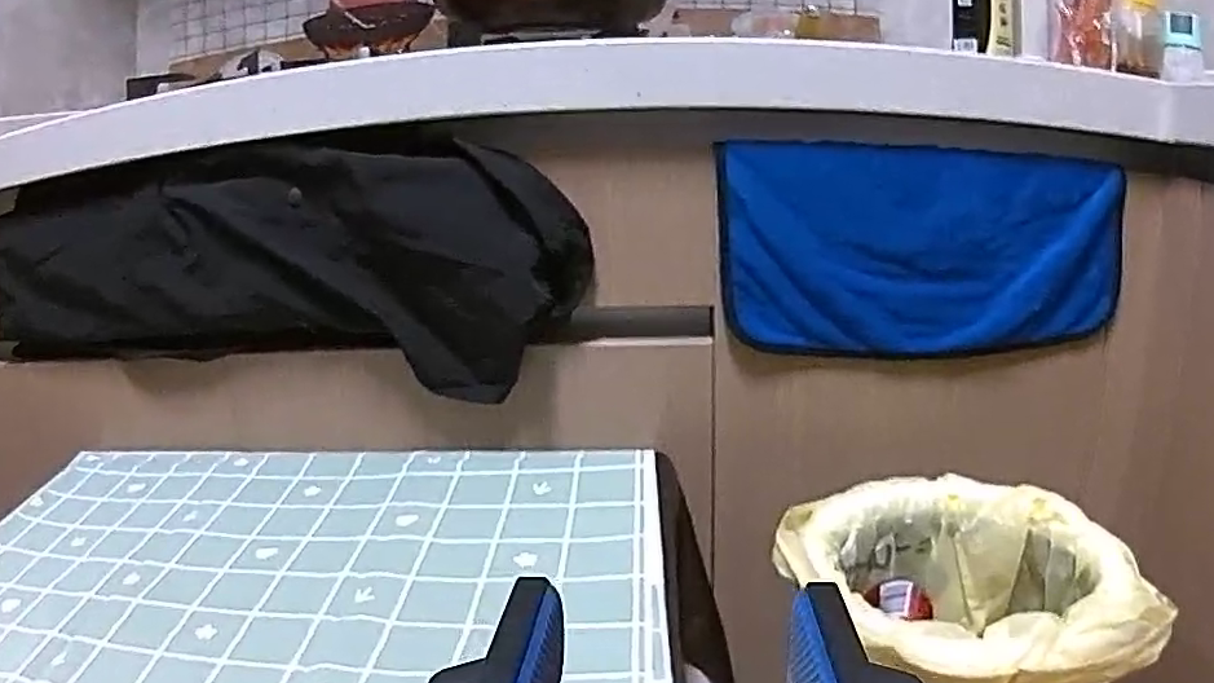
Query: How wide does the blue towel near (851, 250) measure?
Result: Approximately 17.2 centimeters.
